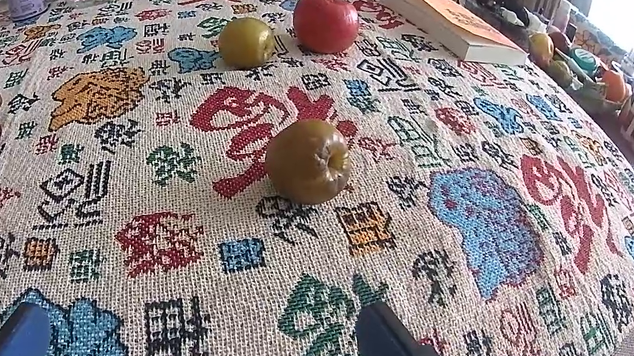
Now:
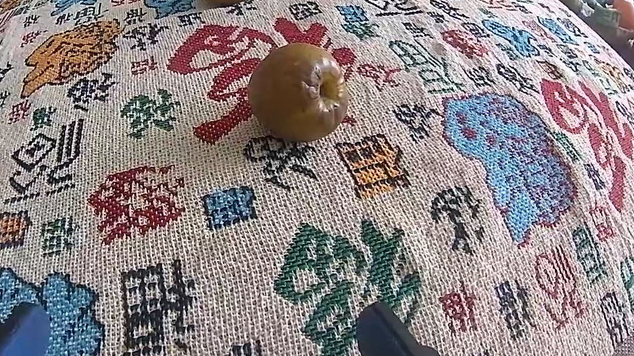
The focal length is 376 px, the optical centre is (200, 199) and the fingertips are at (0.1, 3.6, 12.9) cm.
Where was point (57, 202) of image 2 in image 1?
[85, 234]
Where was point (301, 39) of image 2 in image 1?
[310, 109]
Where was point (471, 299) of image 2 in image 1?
[441, 343]
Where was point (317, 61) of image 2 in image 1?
[329, 137]
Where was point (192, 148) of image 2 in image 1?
[211, 200]
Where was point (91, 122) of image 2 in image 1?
[118, 165]
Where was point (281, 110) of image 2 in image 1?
[294, 177]
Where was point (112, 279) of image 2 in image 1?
[137, 308]
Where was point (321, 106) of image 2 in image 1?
[327, 176]
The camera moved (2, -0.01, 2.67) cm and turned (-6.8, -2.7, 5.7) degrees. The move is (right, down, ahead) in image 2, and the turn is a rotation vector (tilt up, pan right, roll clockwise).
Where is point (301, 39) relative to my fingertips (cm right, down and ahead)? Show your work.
In image 1: (310, 109)
Lens distortion: too large to triangulate
Depth by eye: about 24.1 cm
Right of the camera: about 7.1 cm
Down from the camera: about -11.3 cm
From the fingertips = (right, down, depth) - fingertips = (7.1, -11.3, 24.1) - (0.1, 3.6, 12.9) = (7.0, -14.9, 11.2) cm
Between the fingers? no
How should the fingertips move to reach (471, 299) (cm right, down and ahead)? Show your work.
In image 1: (441, 343)
Lens distortion: too large to triangulate
Depth by eye: about 12.4 cm
Right of the camera: about 11.4 cm
Down from the camera: about 4.2 cm
From the fingertips = (right, down, depth) - fingertips = (11.4, 4.2, 12.4) - (0.1, 3.6, 12.9) = (11.3, 0.6, -0.5) cm
Between the fingers? no
